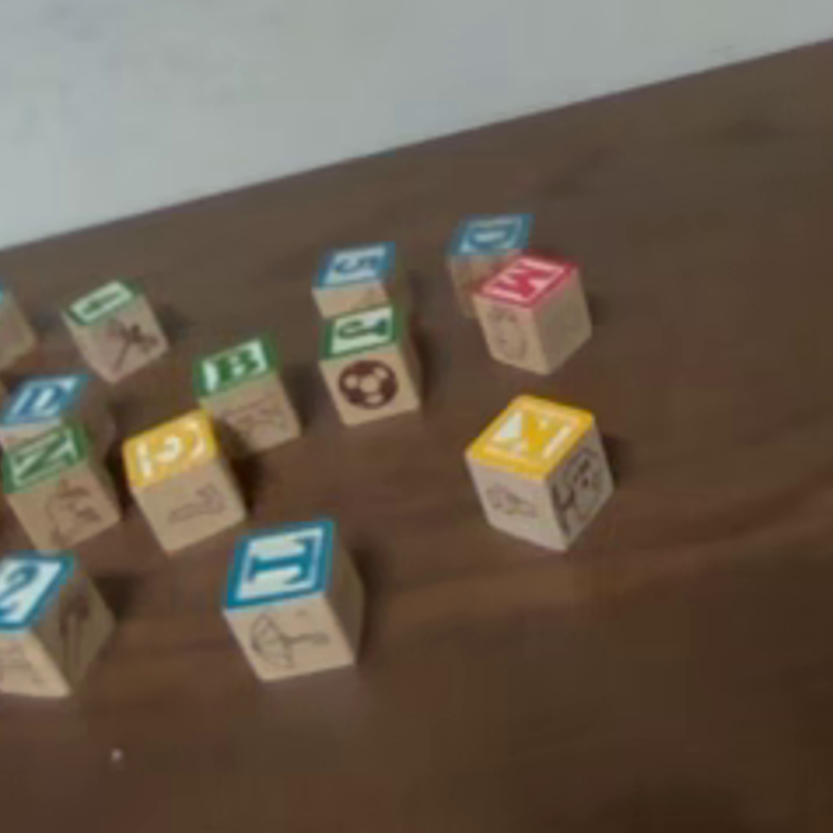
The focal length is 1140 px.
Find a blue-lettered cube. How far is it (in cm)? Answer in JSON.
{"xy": [292, 603], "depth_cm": 30.7}
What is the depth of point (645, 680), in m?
0.29
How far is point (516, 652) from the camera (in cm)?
31.0
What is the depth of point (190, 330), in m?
0.51
